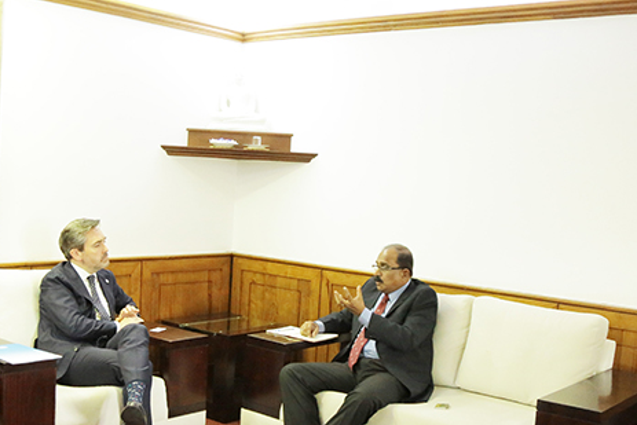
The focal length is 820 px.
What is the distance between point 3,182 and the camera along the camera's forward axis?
4.47 m

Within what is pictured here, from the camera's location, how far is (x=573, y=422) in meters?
3.39

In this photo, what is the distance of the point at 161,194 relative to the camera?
541cm

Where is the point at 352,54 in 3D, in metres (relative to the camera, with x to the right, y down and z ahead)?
(0.21, -1.01, 5.37)

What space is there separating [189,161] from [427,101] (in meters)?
1.67

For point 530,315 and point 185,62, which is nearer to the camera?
point 530,315

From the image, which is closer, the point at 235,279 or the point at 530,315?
the point at 530,315

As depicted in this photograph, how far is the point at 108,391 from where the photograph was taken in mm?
3885

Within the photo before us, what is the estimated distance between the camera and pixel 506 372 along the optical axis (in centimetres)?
418

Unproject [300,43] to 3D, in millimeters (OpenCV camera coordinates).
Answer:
(-131, -1138, 5646)

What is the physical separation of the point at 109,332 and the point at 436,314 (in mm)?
1707

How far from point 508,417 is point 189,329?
2042mm

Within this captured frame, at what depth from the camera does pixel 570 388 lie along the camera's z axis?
372 centimetres

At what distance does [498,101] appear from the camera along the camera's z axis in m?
4.76

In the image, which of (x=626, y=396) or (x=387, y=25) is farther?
(x=387, y=25)

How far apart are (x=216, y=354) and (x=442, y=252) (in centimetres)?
150

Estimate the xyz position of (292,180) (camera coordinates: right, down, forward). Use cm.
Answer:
(-19, -21, 566)

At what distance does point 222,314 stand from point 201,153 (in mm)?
1180

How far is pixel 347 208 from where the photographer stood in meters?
5.36

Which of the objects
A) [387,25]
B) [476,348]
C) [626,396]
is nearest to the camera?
[626,396]

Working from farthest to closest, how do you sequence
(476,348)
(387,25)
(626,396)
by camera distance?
1. (387,25)
2. (476,348)
3. (626,396)

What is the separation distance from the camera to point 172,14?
211 inches

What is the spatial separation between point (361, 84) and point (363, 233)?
3.11ft
